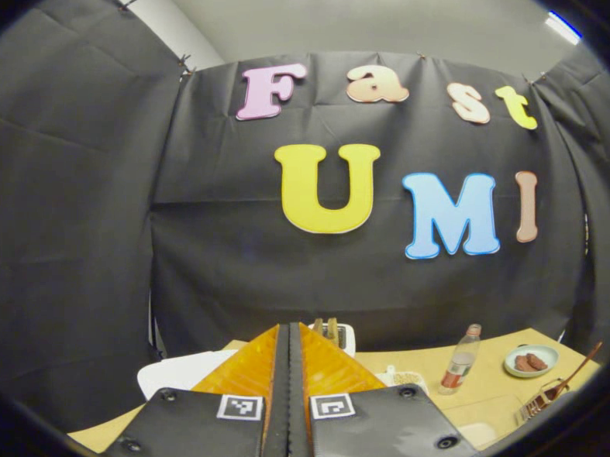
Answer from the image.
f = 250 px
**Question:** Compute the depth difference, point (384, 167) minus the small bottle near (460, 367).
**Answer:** 407 mm farther.

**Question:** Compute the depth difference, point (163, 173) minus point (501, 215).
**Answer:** 176 mm farther.

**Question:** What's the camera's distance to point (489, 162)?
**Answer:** It's about 725 mm away.

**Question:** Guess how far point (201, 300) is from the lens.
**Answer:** Close to 817 mm.

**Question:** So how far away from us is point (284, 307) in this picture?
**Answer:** That's 786 mm.

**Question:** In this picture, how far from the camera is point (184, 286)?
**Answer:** 823 mm, roughly.

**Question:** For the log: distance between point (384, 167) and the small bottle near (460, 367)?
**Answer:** Around 709 mm.

